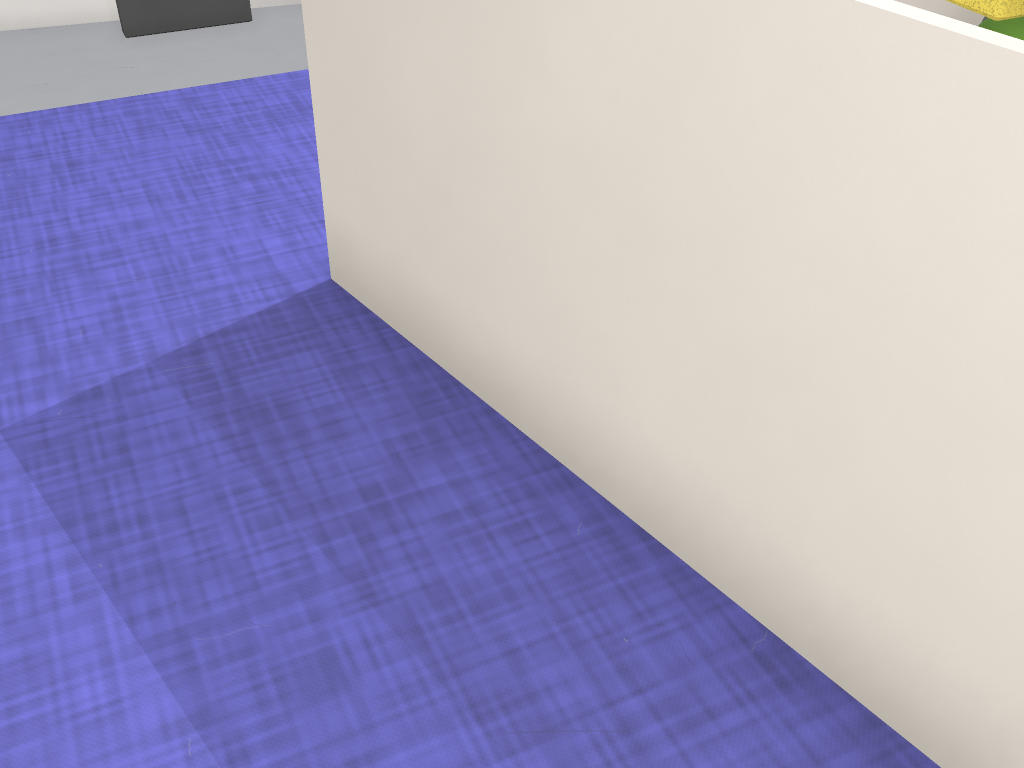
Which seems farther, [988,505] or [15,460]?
[15,460]

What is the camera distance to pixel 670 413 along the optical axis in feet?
0.93

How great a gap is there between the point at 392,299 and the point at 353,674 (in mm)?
159

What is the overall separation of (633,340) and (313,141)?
0.30 metres

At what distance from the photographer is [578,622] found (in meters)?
0.29

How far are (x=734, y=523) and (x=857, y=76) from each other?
5.07 inches

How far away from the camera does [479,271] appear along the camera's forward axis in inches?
13.02

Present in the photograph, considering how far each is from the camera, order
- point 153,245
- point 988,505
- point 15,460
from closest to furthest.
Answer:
point 988,505 → point 15,460 → point 153,245

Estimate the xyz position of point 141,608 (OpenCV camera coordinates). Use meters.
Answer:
(-0.105, 0.064, 0.287)

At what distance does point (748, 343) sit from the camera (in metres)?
0.25

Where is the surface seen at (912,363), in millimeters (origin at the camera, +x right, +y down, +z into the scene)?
(84, -4, 213)

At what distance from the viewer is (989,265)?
7.50 inches

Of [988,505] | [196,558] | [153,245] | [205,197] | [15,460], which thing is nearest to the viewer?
[988,505]

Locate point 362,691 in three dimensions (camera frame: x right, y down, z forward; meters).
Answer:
(-0.039, 0.081, 0.268)

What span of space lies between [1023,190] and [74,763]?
24.6 centimetres

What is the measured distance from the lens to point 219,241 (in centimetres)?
44.4

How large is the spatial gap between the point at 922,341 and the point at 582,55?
0.358 ft

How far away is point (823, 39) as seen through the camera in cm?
19.9

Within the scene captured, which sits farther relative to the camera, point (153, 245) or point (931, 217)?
point (153, 245)

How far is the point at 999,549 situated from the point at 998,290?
0.06 m

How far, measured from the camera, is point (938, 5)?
622 mm

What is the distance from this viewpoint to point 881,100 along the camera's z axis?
19.4cm

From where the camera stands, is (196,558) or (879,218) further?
(196,558)
